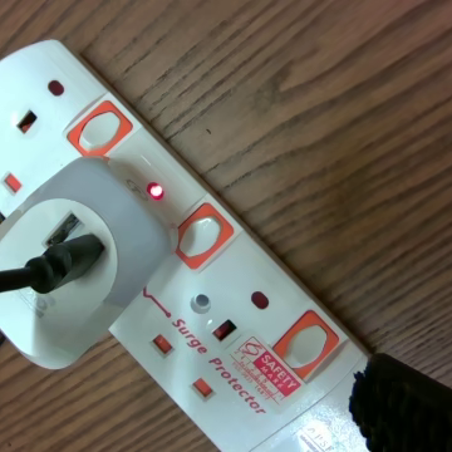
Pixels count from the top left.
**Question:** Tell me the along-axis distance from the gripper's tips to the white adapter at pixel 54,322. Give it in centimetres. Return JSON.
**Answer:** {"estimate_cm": 2.8}

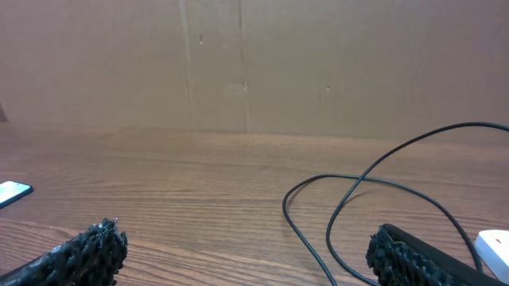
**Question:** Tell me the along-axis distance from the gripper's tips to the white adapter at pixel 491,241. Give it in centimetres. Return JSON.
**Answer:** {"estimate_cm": 14.1}

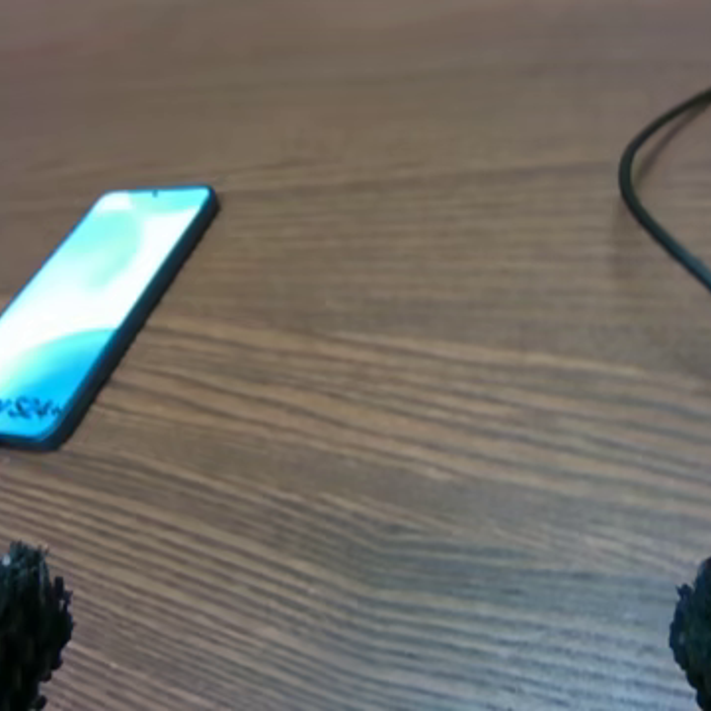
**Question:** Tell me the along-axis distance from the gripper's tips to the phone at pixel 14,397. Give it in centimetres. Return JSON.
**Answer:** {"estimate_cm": 15.1}

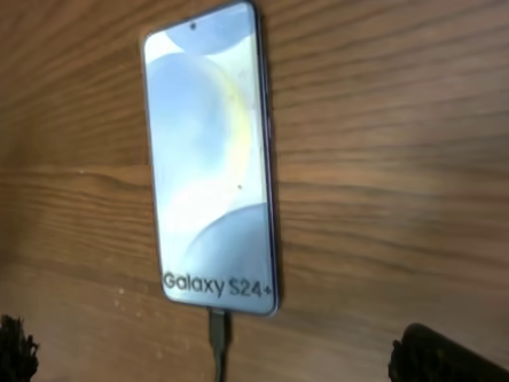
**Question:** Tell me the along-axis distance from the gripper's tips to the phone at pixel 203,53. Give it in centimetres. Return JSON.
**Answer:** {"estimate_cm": 13.7}

